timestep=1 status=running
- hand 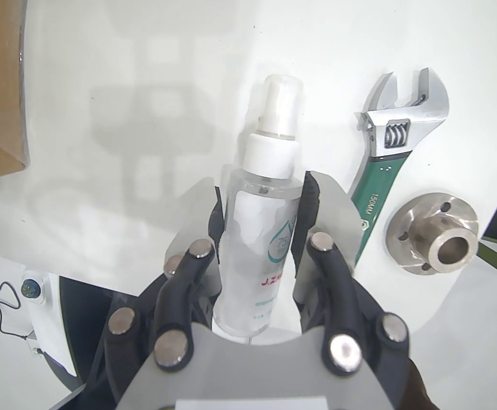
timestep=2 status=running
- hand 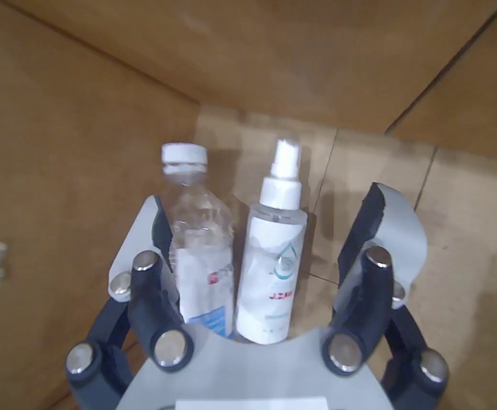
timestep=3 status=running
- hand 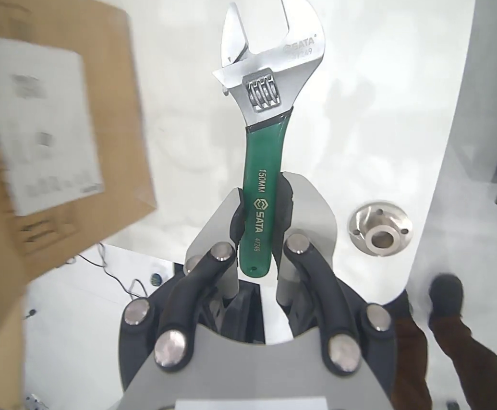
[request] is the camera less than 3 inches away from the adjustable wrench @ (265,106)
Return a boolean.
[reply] False
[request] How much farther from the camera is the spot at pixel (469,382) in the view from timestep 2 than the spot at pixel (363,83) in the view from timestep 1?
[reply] 0.9 inches
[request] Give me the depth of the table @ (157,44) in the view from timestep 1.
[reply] 4.9 inches
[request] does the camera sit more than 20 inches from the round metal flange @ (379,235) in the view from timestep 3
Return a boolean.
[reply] False
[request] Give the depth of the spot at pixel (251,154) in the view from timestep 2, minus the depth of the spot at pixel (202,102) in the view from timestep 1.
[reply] 2.1 inches
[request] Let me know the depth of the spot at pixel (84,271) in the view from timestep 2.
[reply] 5.7 inches
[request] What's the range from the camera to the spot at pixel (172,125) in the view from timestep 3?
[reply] 10.6 inches
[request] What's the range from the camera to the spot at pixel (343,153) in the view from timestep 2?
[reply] 6.3 inches
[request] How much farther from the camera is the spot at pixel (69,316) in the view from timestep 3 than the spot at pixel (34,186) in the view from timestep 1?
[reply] 69.9 inches
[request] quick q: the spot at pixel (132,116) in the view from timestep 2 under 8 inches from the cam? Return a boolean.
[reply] True
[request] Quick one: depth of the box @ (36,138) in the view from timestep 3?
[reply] 7.1 inches
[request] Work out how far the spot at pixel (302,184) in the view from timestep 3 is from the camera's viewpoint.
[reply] 4.2 inches
